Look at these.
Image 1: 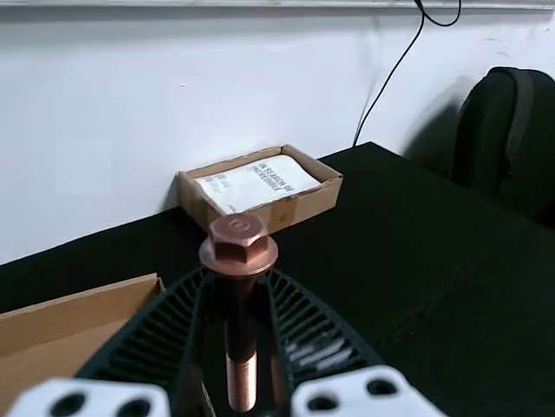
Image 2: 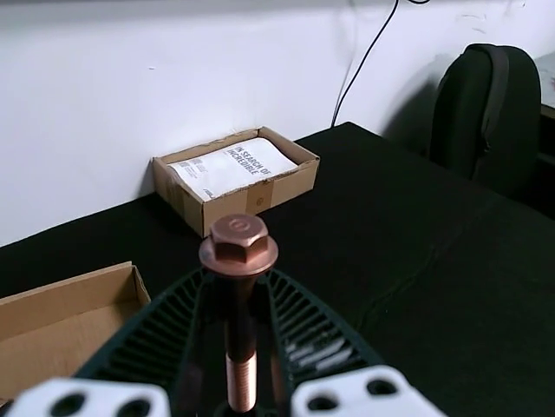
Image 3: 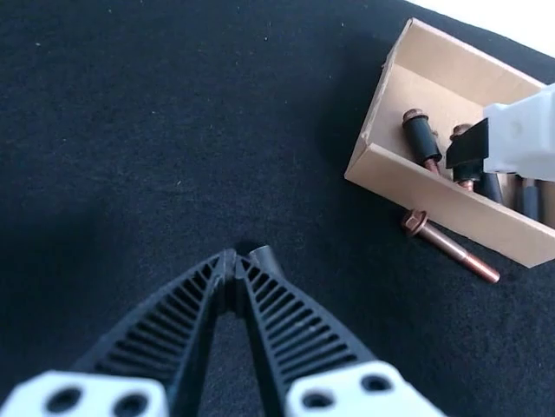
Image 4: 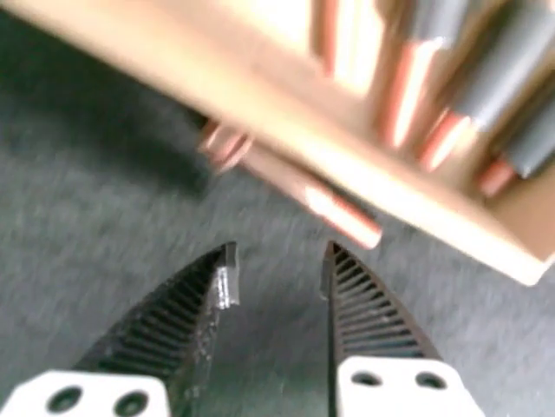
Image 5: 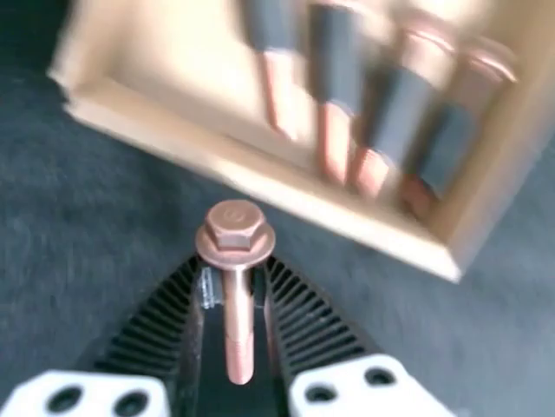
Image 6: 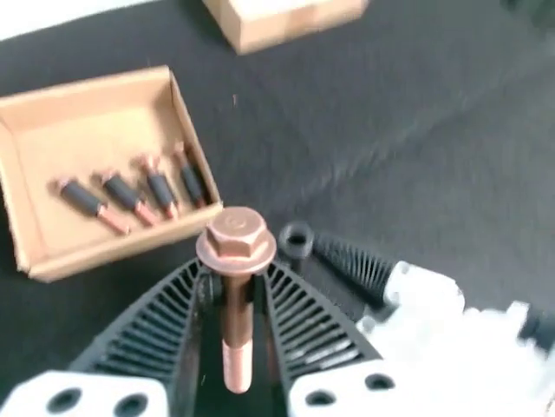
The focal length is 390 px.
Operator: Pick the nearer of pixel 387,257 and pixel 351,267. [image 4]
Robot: pixel 351,267
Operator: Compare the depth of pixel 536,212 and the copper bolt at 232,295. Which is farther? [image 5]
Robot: pixel 536,212
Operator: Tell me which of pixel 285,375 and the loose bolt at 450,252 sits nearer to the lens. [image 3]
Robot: pixel 285,375
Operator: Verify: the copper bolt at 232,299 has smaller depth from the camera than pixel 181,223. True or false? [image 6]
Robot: true
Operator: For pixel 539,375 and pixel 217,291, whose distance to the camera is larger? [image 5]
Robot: pixel 539,375
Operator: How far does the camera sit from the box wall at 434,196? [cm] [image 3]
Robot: 25.8
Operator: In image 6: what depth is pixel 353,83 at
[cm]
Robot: 44.8
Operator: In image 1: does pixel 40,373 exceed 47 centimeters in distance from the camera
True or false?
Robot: false
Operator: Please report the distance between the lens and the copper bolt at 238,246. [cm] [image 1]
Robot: 10.6
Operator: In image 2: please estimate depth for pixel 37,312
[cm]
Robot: 30.7
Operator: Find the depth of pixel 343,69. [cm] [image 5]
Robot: 13.7
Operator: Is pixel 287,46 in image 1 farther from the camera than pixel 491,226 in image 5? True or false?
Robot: true
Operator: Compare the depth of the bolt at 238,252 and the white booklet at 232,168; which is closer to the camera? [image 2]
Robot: bolt
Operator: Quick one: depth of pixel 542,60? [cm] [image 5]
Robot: 13.8
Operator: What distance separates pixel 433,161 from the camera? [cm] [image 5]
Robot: 15.5
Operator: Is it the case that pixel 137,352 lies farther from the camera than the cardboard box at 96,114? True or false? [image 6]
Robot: false
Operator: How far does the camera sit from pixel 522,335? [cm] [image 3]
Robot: 24.5
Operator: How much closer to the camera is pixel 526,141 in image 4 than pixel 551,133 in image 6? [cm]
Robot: 35.0
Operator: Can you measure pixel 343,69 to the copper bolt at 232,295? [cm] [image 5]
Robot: 8.4
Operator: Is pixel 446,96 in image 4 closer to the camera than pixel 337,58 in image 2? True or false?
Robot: true
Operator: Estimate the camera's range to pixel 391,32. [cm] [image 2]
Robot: 66.0
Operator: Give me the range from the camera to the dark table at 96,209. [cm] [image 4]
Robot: 13.0
